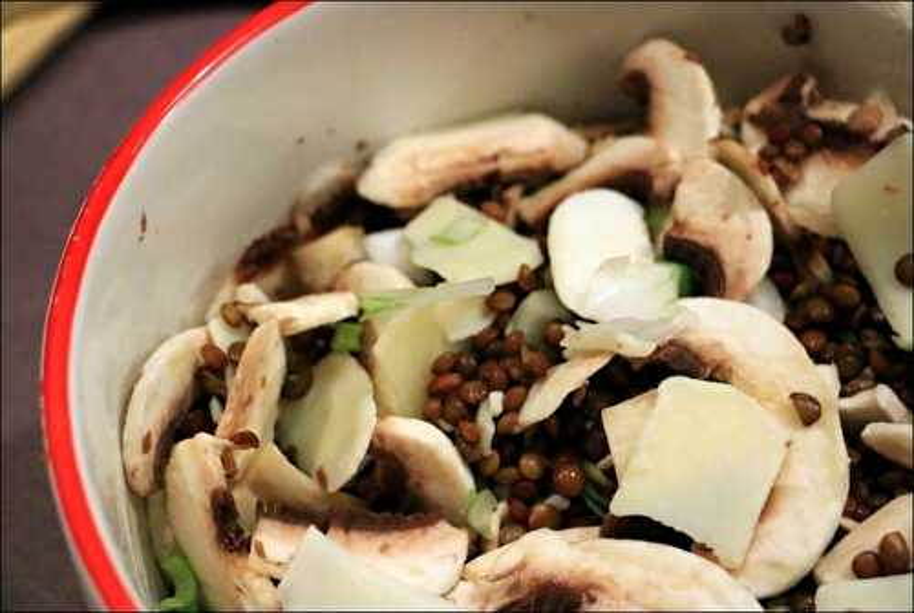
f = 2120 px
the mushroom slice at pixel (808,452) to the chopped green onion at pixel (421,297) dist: 7.9 centimetres
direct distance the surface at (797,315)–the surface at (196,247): 11.8 centimetres
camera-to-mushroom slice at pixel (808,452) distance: 37.4 centimetres
